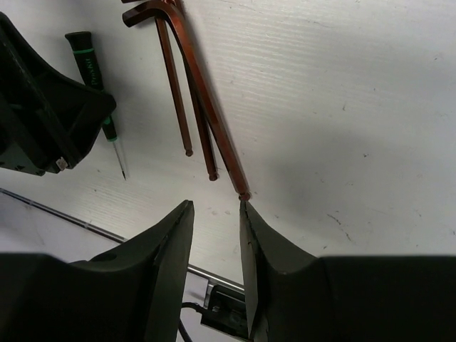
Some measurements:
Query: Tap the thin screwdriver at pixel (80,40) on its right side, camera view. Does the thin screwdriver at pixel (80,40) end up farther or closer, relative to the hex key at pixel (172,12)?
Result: farther
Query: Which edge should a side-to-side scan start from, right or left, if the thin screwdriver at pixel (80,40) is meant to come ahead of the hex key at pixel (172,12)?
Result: left
